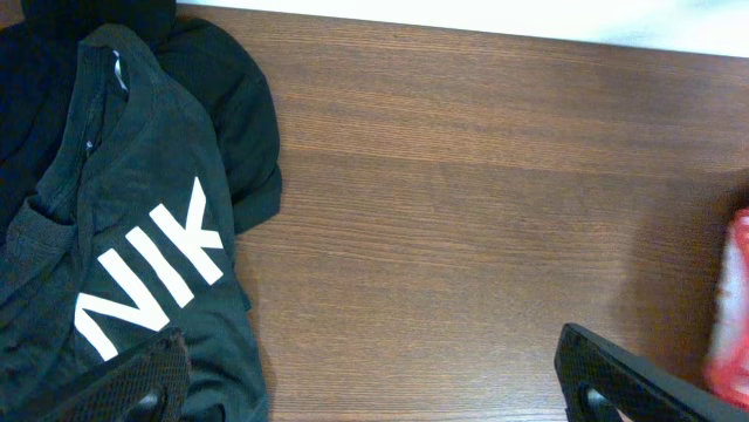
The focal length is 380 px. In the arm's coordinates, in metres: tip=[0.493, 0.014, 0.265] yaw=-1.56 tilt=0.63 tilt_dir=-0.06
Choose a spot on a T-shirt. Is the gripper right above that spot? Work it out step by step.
T-shirt: at (118, 250)
Where the gripper would land: (358, 295)
Gap right in the picture ≈ -0.215 m
Gap up in the picture ≈ 0.038 m
Picture right, in the arm's axes = (cos(yaw), sin(yaw)) = (cos(-1.56), sin(-1.56)) = (0.011, -1.000)
Picture up, in the arm's axes = (-sin(yaw), cos(yaw)) = (1.000, 0.011)
Move = gap right × picture right + gap up × picture up = -0.215 × (0.011, -1.000) + 0.038 × (1.000, 0.011) = (0.036, 0.215) m
Target = tip + move = (0.493, 0.014) + (0.036, 0.215) = (0.529, 0.229) m
Length of the move = √(0.036² + 0.215²) = 0.218 m
Lined up (within 0.02 m)? 0.218 ≥ 0.02, so no
